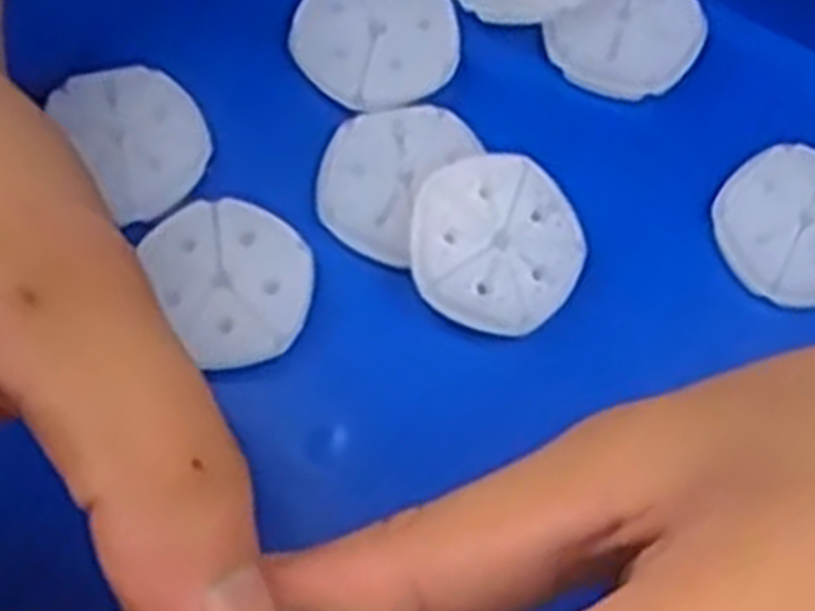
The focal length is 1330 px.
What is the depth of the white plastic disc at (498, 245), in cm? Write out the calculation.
Opposite edges: (499, 152), (499, 337)
Real size ≈ 4.0 cm
Size in the image = 337 - 152 = 185 px
Distance = focal length * real size / size in the image = 1330 * 4.0 / 185 = 28.8 cm
